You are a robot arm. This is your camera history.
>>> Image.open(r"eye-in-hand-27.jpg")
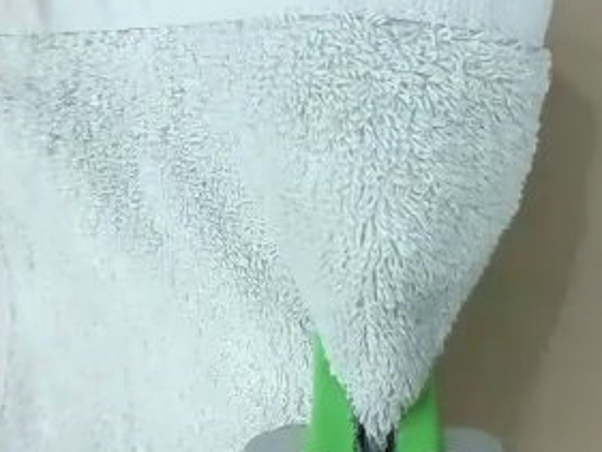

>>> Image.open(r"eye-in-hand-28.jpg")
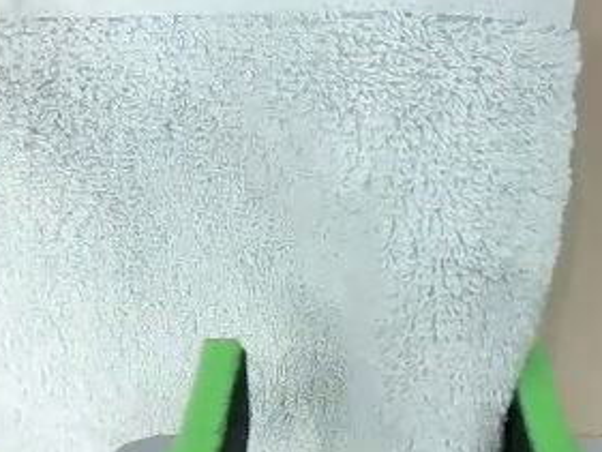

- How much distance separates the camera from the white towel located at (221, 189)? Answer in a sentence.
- Looking through the camera, the white towel located at (221, 189) is about 17.6 cm away.
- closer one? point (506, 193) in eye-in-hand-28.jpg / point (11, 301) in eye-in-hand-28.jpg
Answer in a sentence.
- Comparing point (506, 193) in eye-in-hand-28.jpg and point (11, 301) in eye-in-hand-28.jpg, the smaller distance from the camera belongs to point (506, 193) in eye-in-hand-28.jpg.
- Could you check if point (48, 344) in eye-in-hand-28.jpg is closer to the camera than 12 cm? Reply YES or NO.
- NO
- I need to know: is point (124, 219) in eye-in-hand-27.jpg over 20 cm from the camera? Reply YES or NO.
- NO
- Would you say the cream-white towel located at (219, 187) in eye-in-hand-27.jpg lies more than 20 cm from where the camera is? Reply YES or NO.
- NO
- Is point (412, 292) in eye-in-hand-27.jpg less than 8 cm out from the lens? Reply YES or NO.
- NO
